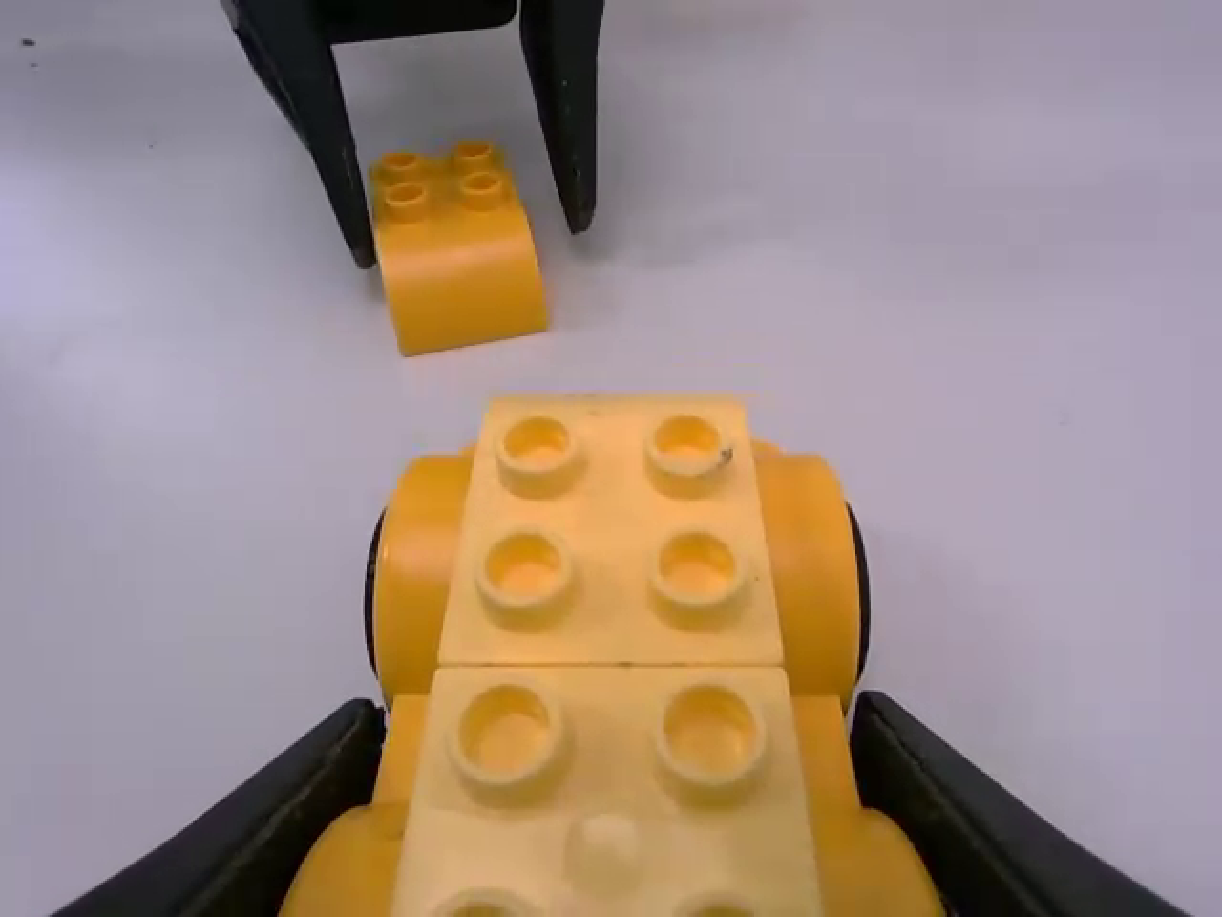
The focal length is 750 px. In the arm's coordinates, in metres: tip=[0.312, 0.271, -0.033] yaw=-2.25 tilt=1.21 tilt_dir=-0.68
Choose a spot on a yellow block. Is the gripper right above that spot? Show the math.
Yellow block: pixel (451, 230)
Going straight down, the gripper lands at: (618, 742)
Offset right in the picture ≈ -0.033 m
Offset up in the picture ≈ 0.103 m
Picture right, in the arm's axes = (cos(yaw), sin(yaw)) = (cos(-2.25), sin(-2.25)) = (-0.628, -0.778)
Picture up, in the arm's axes = (-sin(yaw), cos(yaw)) = (0.778, -0.628)
Move = offset right × picture right + offset up × picture up = -0.033 × (-0.628, -0.778) + 0.103 × (0.778, -0.628) = (0.101, -0.039) m
Goal = tip + move = (0.312, 0.271) + (0.101, -0.039) = (0.413, 0.232) m
Length of the move = √(0.101² + (-0.039)²) = 0.108 m
Lined up (within 0.02 m)? 0.108 ≥ 0.02, so no
